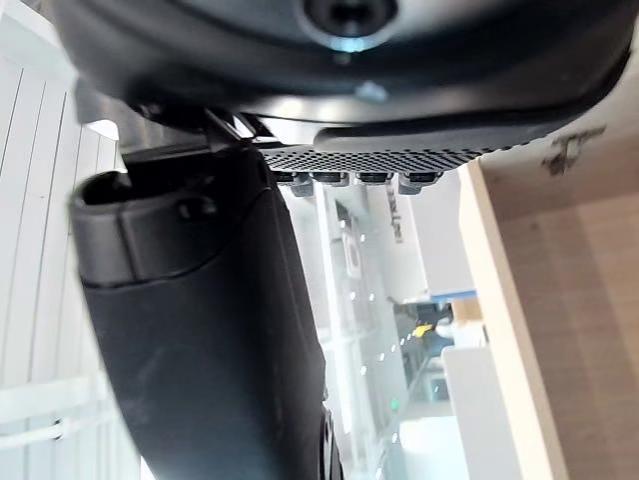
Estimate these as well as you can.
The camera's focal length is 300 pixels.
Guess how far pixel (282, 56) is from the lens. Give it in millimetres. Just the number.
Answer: 45
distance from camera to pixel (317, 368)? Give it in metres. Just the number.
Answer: 0.081
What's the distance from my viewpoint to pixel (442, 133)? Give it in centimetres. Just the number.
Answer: 6.2
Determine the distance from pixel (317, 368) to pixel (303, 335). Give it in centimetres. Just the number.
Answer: 1.4
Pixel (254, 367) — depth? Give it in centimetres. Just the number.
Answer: 5.4
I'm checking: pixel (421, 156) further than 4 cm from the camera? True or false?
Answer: true
